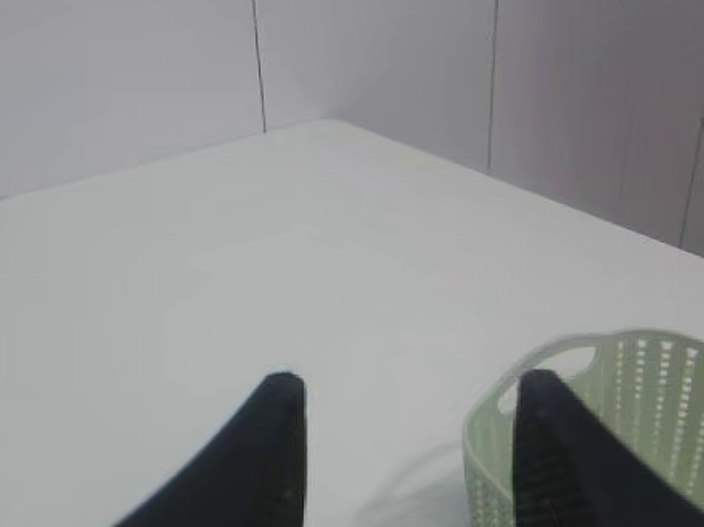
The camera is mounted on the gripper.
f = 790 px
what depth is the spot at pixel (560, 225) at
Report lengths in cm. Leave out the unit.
70.4

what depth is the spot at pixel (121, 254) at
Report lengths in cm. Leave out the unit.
67.9

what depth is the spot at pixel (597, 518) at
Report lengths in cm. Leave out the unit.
8.0

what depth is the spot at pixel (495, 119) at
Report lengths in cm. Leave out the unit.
114.9

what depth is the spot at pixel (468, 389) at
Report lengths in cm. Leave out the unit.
50.2

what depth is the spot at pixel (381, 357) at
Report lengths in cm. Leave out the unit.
53.6

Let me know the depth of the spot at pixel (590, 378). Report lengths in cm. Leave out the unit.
39.0

